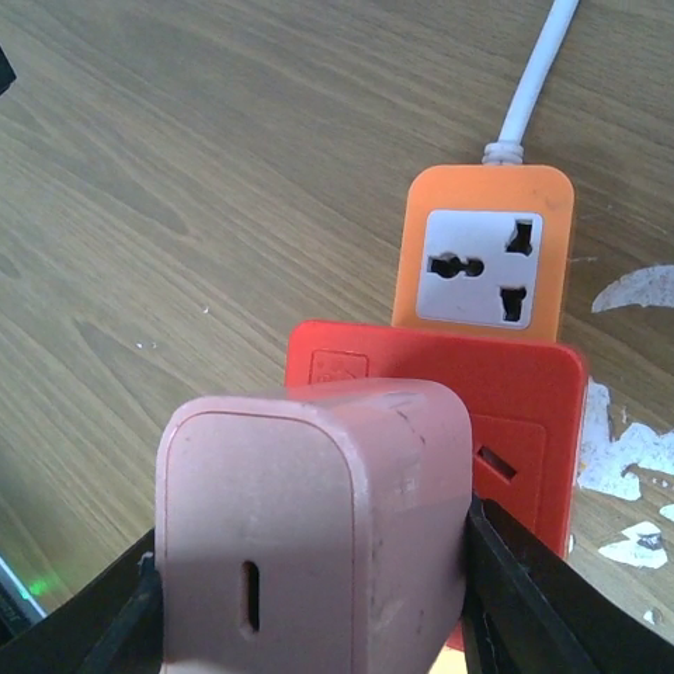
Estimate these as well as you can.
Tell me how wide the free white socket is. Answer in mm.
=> roughly 34 millimetres
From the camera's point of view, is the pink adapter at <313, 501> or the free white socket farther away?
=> the free white socket
